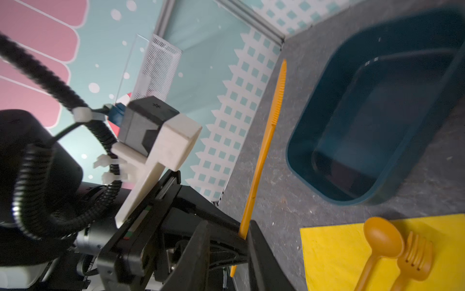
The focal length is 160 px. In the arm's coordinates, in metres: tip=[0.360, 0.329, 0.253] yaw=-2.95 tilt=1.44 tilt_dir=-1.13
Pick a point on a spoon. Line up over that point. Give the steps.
Spoon: pixel (383, 237)
Going straight down, the gripper lands at: (418, 273)
Gap right in the image ≈ -0.007 m
Gap up in the image ≈ 0.033 m
Image right, in the arm's axes = (cos(yaw), sin(yaw)) = (cos(-2.95), sin(-2.95)) = (-0.982, -0.190)
Image up, in the arm's axes = (-sin(yaw), cos(yaw)) = (0.190, -0.982)
Move = gap right * image right + gap up * image up = -0.007 * (-0.982, -0.190) + 0.033 * (0.190, -0.982) = (0.013, -0.031) m
Goal = tip + move = (0.360, 0.329) + (0.013, -0.031) = (0.373, 0.298) m
Distance to move = sqrt(0.013^2 + (-0.031)^2) = 0.034 m
Lined up before moving (within 0.02 m)? 0.034 >= 0.02, so no
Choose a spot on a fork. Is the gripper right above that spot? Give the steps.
Fork: pixel (415, 261)
Going straight down, the gripper lands at: (418, 273)
Gap right in the image ≈ 0.004 m
Gap up in the image ≈ 0.009 m
Image right, in the arm's axes = (cos(yaw), sin(yaw)) = (cos(-2.95), sin(-2.95)) = (-0.982, -0.190)
Image up, in the arm's axes = (-sin(yaw), cos(yaw)) = (0.190, -0.982)
Move = gap right * image right + gap up * image up = 0.004 * (-0.982, -0.190) + 0.009 * (0.190, -0.982) = (-0.002, -0.010) m
Goal = tip + move = (0.360, 0.329) + (-0.002, -0.010) = (0.358, 0.319) m
Distance to move = sqrt((-0.002)^2 + (-0.010)^2) = 0.010 m
Lined up (within 0.02 m)? 0.010 < 0.02, so yes
